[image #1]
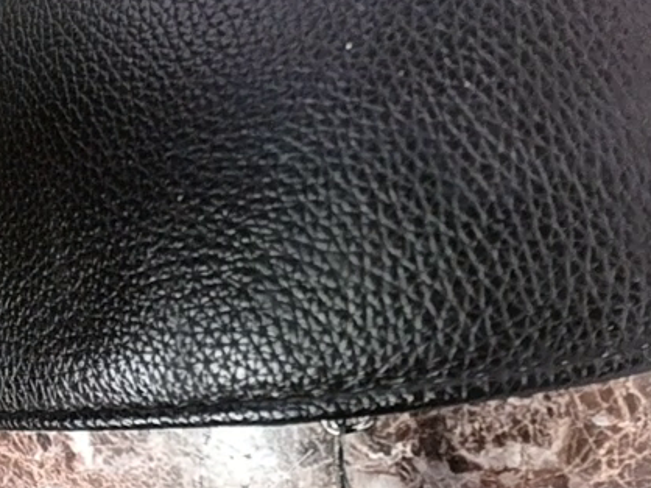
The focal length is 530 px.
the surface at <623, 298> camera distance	3.4 in.
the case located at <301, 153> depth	4.1 in.
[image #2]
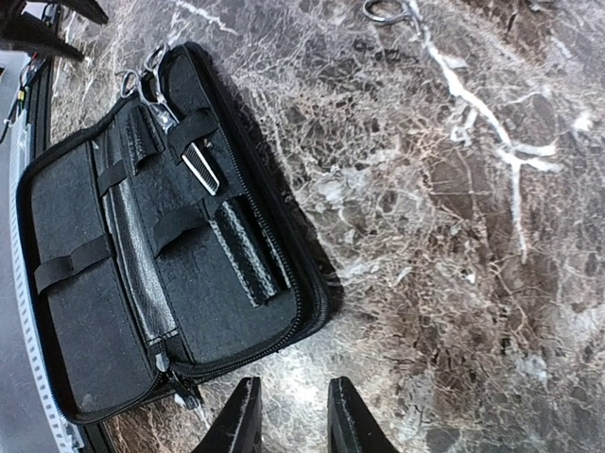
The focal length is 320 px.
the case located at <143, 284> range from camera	7.3 in.
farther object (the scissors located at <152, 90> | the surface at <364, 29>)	The scissors located at <152, 90>.
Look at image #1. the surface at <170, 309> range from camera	4.2 in.
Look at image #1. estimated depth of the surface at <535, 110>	3.7 in.
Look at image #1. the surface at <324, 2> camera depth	4.1 in.
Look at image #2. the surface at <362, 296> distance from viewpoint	5.7 in.
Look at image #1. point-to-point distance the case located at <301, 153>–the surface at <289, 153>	0.1 in.
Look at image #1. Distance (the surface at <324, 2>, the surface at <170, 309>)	2.8 in.
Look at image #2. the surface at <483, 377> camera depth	4.6 in.
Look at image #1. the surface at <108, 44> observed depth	4.6 in.
